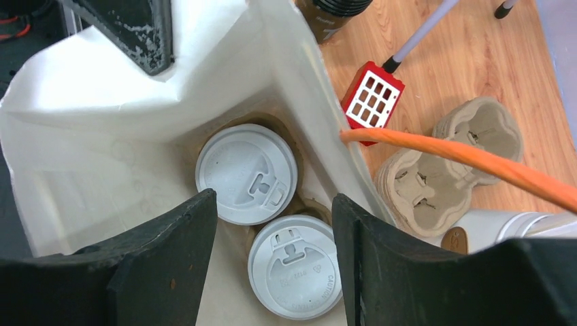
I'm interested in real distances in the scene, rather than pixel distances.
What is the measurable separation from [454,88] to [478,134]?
0.093 metres

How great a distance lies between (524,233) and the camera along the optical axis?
27.7cm

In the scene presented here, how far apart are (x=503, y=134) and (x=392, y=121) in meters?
0.145

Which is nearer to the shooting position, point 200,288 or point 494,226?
point 200,288

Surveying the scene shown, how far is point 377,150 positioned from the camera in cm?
41.8

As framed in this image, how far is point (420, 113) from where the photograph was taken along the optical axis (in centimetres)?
44.3

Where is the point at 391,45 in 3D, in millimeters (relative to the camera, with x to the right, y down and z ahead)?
(162, -178, 444)

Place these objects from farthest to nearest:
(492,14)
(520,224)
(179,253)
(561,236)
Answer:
(492,14) > (520,224) > (561,236) > (179,253)

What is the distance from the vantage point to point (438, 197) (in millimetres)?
383

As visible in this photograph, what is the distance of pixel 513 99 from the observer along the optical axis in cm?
48.9

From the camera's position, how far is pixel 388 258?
67 mm

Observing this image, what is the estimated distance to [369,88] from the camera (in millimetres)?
388

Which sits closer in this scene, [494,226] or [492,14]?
[494,226]

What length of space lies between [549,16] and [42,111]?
2.389 feet

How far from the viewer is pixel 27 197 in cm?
11.0

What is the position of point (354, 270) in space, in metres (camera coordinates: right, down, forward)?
(0.023, 0.036, 0.097)

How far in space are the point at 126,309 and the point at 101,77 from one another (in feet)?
0.324
